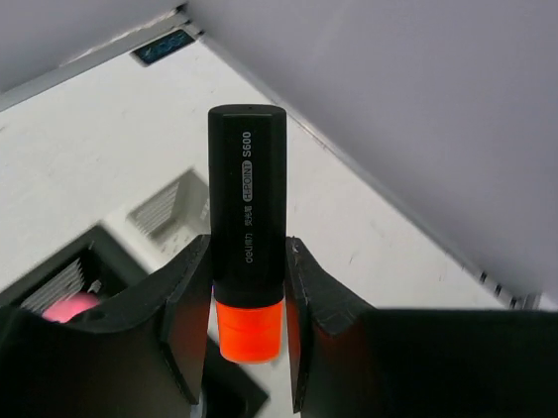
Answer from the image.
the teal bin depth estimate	not in this picture
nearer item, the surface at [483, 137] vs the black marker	the black marker
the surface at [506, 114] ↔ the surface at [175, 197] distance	41.1 cm
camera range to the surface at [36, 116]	45.5 cm
